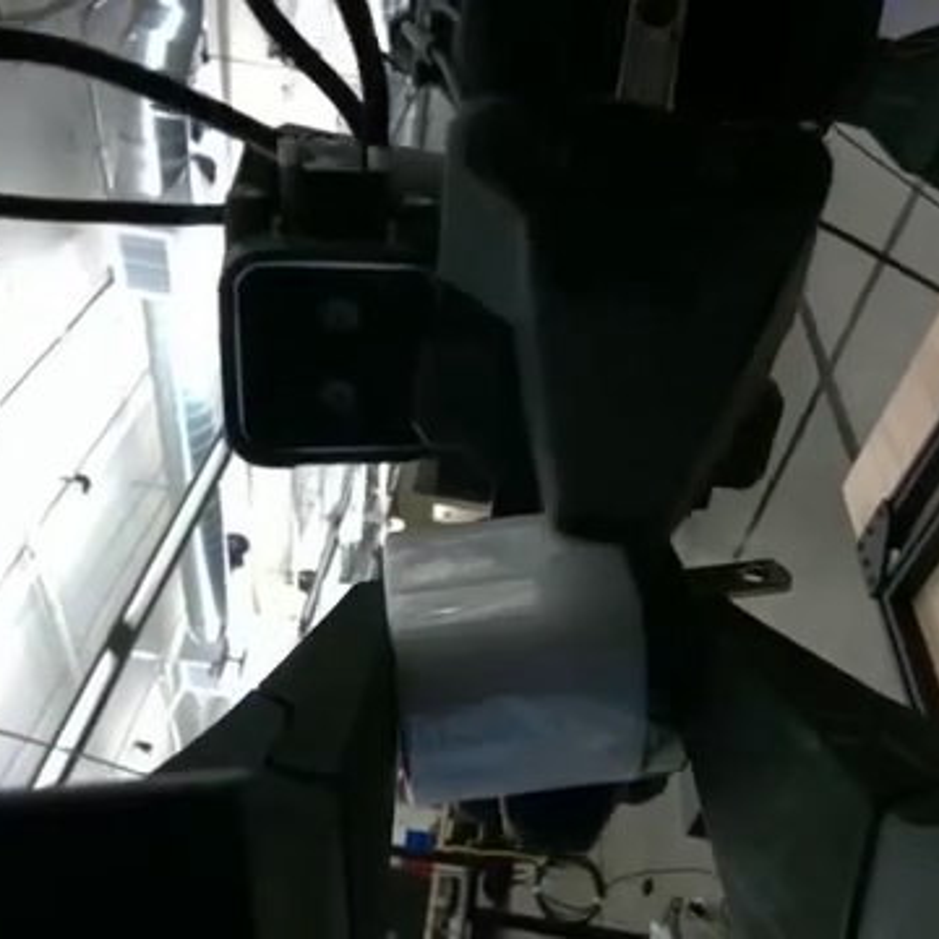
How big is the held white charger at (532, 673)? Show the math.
Actual size ~ 3.1 cm
Opposite edges: (514, 520), (546, 790)
Apparent size = sqrt((546 - 514)**2 + (790 - 520)**2) = 272 px
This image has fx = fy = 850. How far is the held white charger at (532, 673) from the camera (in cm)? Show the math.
Distance from the camera = focal length * actual size / apparent size = 850 * 3.1 / 272 = 9.7 cm
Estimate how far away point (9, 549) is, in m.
3.318
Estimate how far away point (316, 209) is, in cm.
16.4
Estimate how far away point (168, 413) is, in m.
3.890
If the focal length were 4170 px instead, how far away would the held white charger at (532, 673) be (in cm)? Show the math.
Distance from the camera = focal length * actual size / apparent size = 4170 * 3.1 / 272 = 47.5 cm
